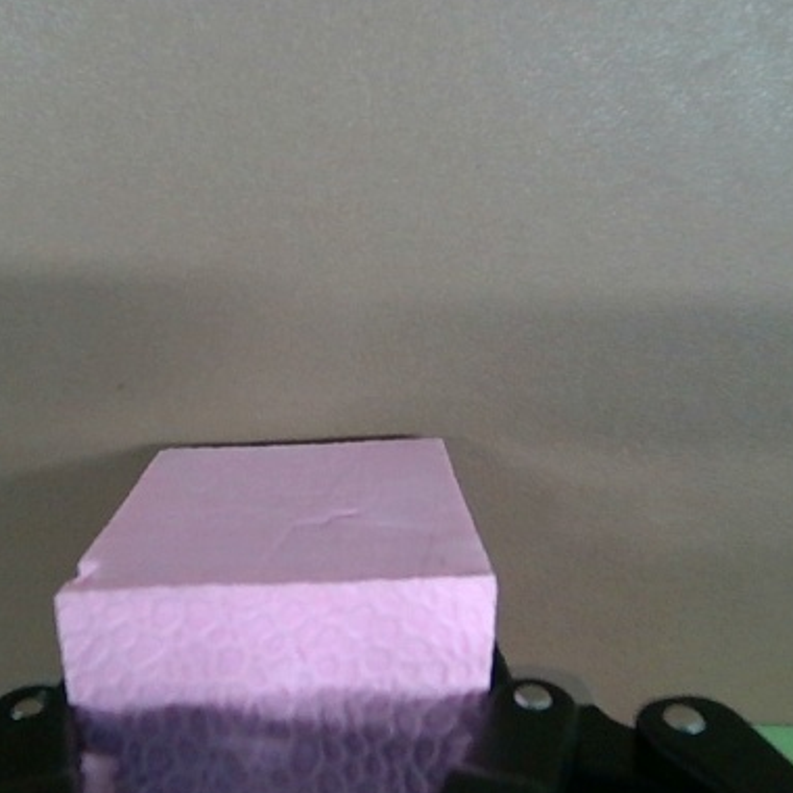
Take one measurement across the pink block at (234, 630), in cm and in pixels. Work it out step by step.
Actual span ≈ 6.0 cm
Endpoints: (59, 630), (493, 630)
Span in pixels = 493 − 59 = 434 px
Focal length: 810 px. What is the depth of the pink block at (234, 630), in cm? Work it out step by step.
Distance = focal length × actual span / span in pixels = 810 × 6.0 / 434 = 11.2 cm
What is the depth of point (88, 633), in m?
0.111
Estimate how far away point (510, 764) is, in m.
0.096
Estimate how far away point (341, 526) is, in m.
0.131
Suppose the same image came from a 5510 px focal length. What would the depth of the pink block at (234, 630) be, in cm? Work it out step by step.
Distance = focal length × actual span / span in pixels = 5510 × 6.0 / 434 = 76.2 cm
